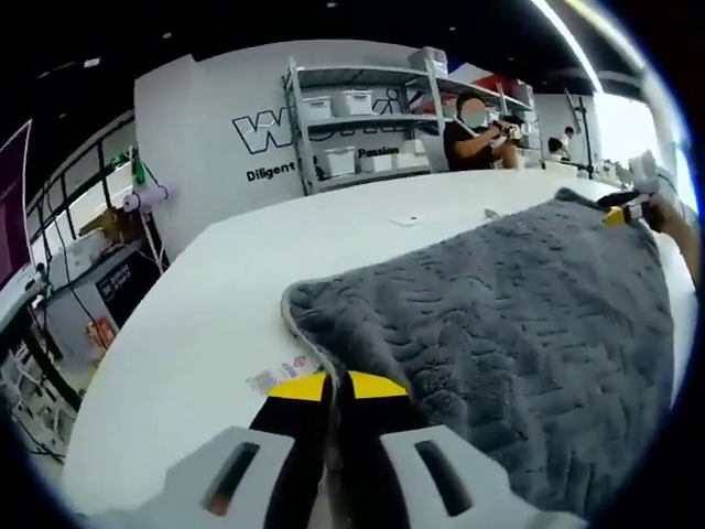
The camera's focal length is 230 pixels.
How far does the surface at (443,421) lie from the point of view of this shot? Answer: 0.08 meters.
How far does the surface at (227,269) lie from the point of view of this shot? Answer: 0.32 meters.
How far does the surface at (347,135) lie from the point of view of this shot? Answer: 2.39 meters.
How far does the surface at (344,159) lie from the point of view of this shot? Answer: 2.06 meters.
How far does the surface at (286,150) lie from the point of view of this shot? Answer: 2.24 meters.
